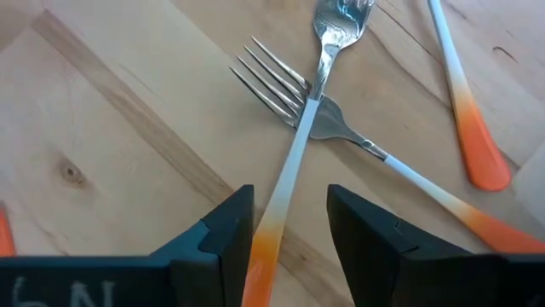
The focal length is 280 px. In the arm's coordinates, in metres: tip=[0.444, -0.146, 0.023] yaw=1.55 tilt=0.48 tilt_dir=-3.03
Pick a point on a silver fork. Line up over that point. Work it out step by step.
Silver fork: at (298, 140)
Where the gripper would land: (295, 198)
Offset right in the picture ~ 0.001 m
Offset up in the picture ~ 0.028 m
Picture right, in the arm's axes = (cos(yaw), sin(yaw)) = (cos(1.55), sin(1.55)) = (0.021, 1.000)
Picture up, in the arm's axes = (-sin(yaw), cos(yaw)) = (-1.000, 0.021)
Move = offset right * picture right + offset up * picture up = 0.001 * (0.021, 1.000) + 0.028 * (-1.000, 0.021) = (-0.028, 0.002) m
Goal = tip + move = (0.444, -0.146) + (-0.028, 0.002) = (0.416, -0.144) m
Length of the move = sqrt((-0.028)**2 + 0.002**2) = 0.028 m
Lined up before moving (within 0.02 m)? 0.028 >= 0.02, so no
